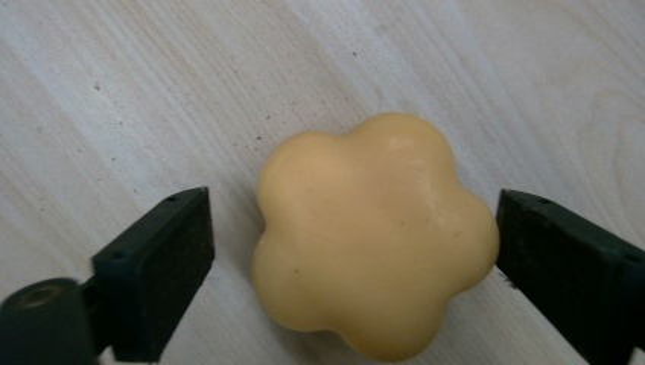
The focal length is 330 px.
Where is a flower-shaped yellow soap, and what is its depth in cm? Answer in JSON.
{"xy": [373, 234], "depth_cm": 7.5}
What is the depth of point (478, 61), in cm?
11.4
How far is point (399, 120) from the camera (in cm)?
8.1
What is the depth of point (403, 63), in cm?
11.3
